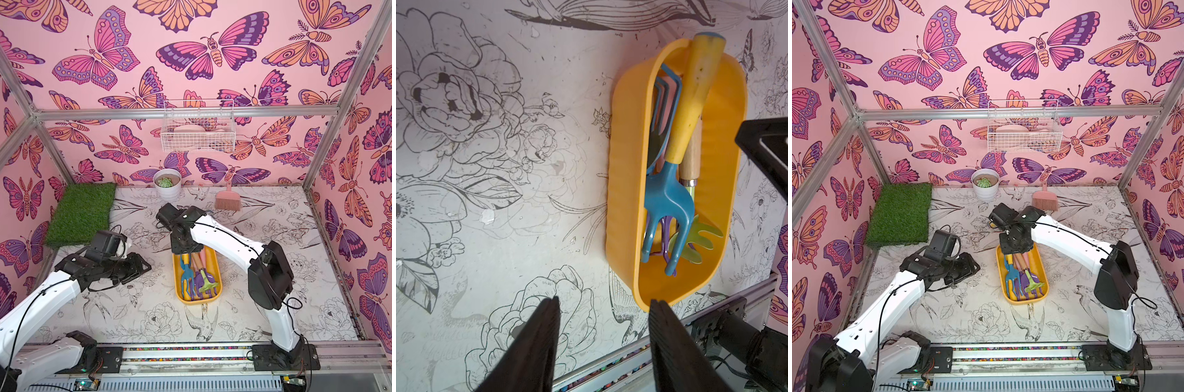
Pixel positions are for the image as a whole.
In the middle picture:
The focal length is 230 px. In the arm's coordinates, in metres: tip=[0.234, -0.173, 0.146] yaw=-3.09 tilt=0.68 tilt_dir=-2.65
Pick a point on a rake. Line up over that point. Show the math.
Rake: at (668, 200)
Spot straight below the gripper: (512, 215)
Gap right in the picture ≈ 0.131 m
Gap up in the picture ≈ 0.004 m
Picture right, in the arm's axes = (cos(yaw), sin(yaw)) = (cos(-3.09), sin(-3.09)) = (-0.999, -0.052)
Picture up, in the arm's axes = (-sin(yaw), cos(yaw)) = (0.052, -0.999)
Move = gap right × picture right + gap up × picture up = 0.131 × (-0.999, -0.052) + 0.004 × (0.052, -0.999) = (-0.131, -0.011) m
New position = tip + move = (0.234, -0.173) + (-0.131, -0.011) = (0.103, -0.184) m
Distance to move = √((-0.131)² + (-0.011)²) = 0.131 m
Lined up before moving (within 0.02 m)? 0.131 ≥ 0.02, so no
